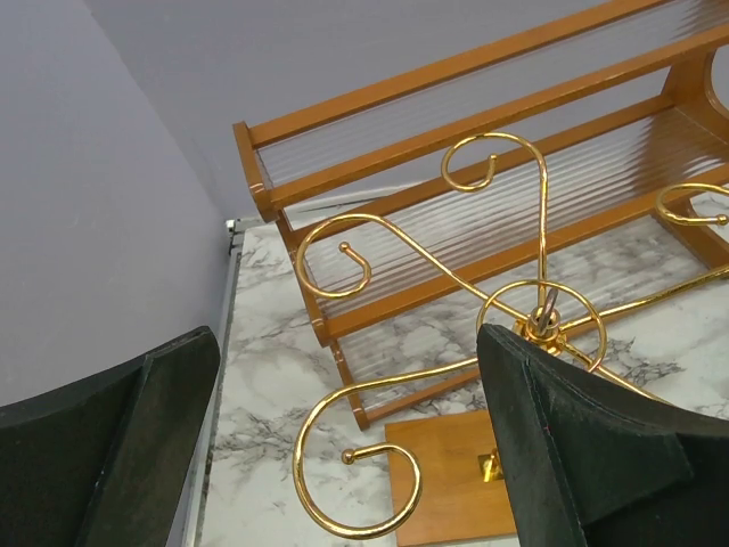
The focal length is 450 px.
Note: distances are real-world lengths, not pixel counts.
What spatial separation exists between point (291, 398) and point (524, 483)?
47.4 cm

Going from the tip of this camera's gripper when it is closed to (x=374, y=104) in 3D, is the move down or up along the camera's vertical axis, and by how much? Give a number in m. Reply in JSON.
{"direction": "up", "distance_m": 0.171}

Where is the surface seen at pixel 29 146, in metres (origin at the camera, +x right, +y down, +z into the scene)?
(-0.297, -0.116, 0.385)

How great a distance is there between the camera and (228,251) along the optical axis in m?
0.764

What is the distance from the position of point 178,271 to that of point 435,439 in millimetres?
392

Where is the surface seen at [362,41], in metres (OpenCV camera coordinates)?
(-0.007, -0.297, 0.554)

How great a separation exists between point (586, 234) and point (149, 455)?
42.8cm

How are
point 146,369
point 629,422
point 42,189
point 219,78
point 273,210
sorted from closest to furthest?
point 629,422 → point 146,369 → point 273,210 → point 42,189 → point 219,78

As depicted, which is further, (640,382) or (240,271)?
(240,271)

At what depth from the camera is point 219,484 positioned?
1.658 ft

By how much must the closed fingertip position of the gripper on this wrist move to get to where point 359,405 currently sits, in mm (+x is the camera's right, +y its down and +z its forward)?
(-3, 124, 357)

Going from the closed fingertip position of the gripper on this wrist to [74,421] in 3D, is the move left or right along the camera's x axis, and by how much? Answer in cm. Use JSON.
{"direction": "left", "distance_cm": 4.4}

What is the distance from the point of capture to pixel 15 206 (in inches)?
14.27

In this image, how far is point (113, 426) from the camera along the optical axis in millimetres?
88

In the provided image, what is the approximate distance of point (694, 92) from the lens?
19.26 inches

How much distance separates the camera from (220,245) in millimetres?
741

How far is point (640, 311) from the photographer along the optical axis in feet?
1.773

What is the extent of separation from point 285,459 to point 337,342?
14.6cm

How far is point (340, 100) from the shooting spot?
15.36 inches

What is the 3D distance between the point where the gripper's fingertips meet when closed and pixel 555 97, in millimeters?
295

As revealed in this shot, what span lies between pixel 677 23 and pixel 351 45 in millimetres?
349

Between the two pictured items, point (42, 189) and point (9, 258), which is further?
point (42, 189)

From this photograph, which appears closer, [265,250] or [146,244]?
[146,244]

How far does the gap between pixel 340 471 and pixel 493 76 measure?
0.430 meters

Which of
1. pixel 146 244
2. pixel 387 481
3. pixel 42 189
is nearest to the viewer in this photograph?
pixel 42 189

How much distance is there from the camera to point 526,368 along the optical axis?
106 millimetres

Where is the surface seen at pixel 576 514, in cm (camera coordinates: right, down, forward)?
(3.8, 4.3, 8.1)
